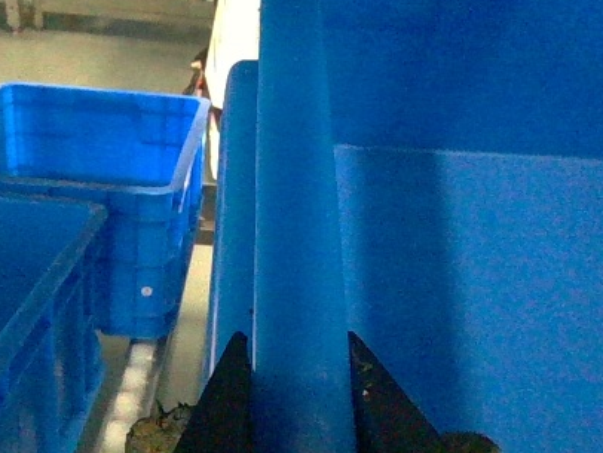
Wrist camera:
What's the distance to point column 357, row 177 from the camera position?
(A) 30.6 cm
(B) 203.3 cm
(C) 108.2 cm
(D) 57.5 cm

A

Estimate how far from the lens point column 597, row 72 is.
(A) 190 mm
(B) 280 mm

B

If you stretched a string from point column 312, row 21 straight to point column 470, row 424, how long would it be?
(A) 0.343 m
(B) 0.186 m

B

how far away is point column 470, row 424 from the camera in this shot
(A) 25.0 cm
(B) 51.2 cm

A

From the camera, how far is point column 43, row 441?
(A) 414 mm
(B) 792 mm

A

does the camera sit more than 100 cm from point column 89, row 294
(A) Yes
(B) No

B

